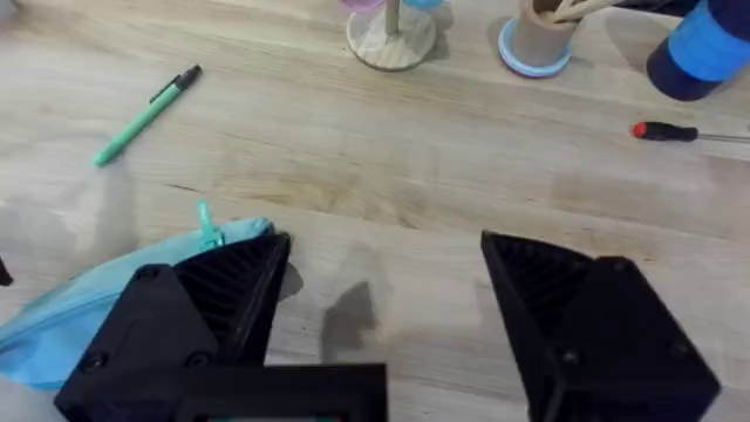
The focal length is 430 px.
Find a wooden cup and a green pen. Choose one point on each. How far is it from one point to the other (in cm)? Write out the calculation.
Wooden cup: pixel (540, 40), depth ~ 42.8 cm
Green pen: pixel (183, 80), depth ~ 45.6 cm
Offset across the image ~ 37.1 cm
Depth offset = 45.6 - 42.8 = 2.8 cm
Total distance = sqrt(offset across the image**2 + depth offset**2) = sqrt(37.1**2 + 2.8**2) = 37.2 cm
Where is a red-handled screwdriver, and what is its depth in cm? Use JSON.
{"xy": [652, 130], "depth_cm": 44.2}
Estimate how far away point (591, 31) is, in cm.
49.8
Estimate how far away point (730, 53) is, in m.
0.40
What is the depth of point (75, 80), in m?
0.46
